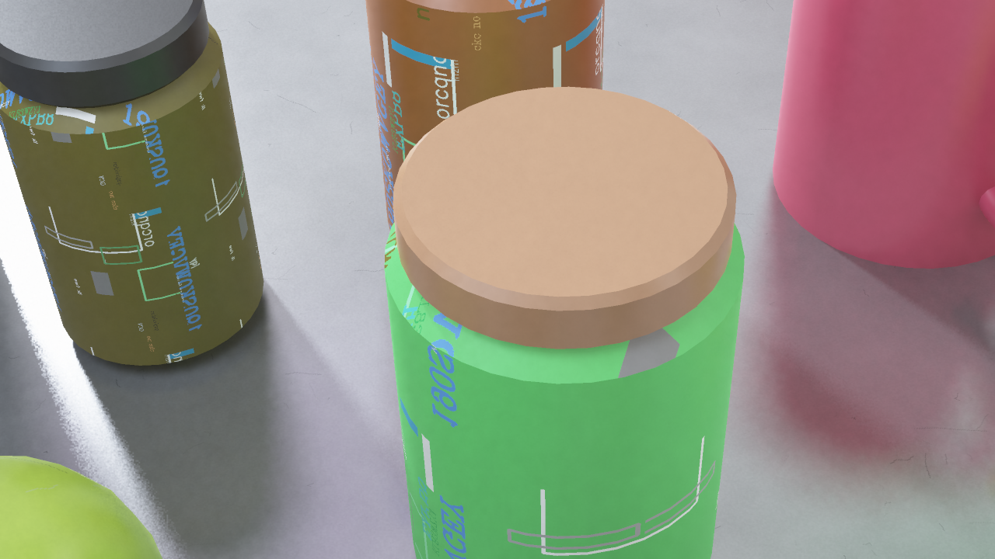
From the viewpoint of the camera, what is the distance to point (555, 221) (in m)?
0.33

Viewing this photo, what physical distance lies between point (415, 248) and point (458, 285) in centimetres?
1.4

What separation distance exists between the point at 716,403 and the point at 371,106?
25.3cm

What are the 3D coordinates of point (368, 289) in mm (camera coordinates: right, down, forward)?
(-42, 3, 496)

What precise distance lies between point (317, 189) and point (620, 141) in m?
0.21

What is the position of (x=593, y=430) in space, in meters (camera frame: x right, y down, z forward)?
(0.021, 0.032, 0.329)

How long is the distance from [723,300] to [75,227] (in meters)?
0.19

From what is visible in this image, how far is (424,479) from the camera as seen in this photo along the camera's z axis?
0.37m

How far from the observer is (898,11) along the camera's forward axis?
0.44 m

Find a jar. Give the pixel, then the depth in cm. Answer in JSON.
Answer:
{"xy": [130, 173], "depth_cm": 41.6}

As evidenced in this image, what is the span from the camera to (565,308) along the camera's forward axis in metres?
0.31

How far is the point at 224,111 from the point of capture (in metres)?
0.43

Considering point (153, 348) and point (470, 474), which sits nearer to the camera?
point (470, 474)

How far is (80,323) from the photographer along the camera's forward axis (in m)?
0.46

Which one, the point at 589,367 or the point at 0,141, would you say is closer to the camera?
the point at 589,367

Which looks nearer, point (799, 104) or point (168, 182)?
point (168, 182)

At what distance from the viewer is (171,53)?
0.41 metres

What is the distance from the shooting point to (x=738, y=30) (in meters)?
0.60
